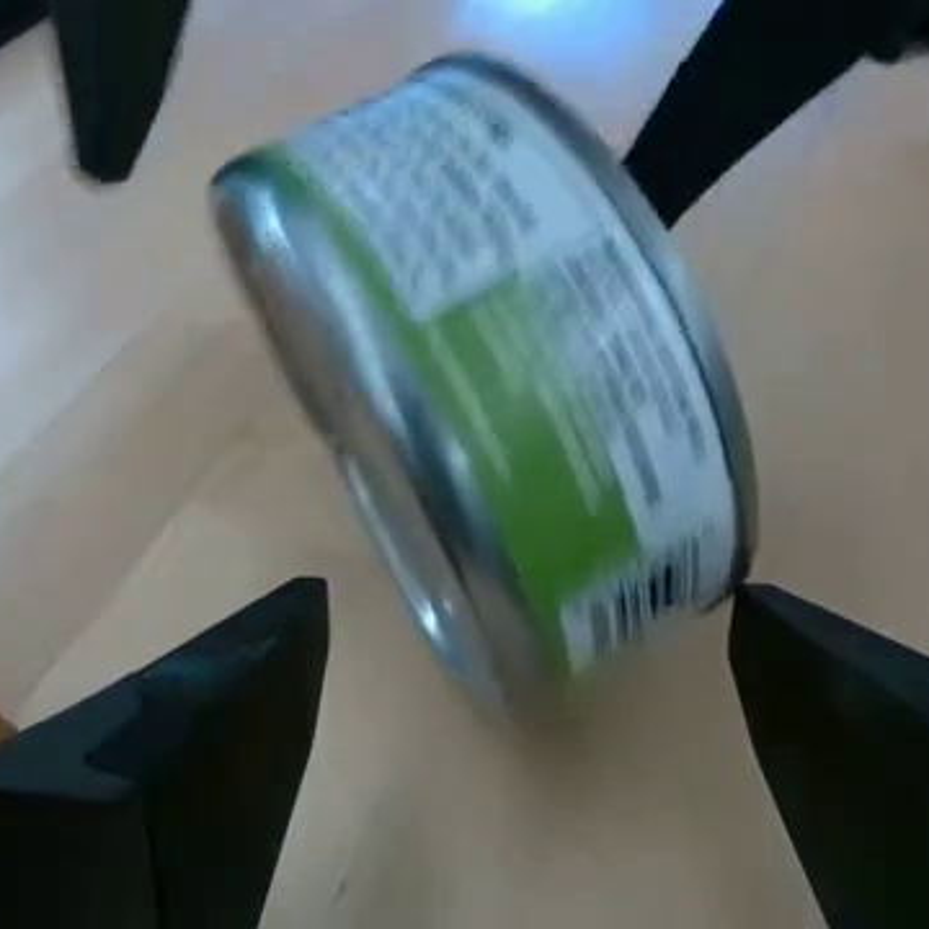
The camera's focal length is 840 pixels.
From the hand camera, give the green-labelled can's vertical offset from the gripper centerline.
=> up by 0.030 m
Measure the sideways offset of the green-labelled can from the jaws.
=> left by 0.003 m
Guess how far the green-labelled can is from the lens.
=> about 0.082 m
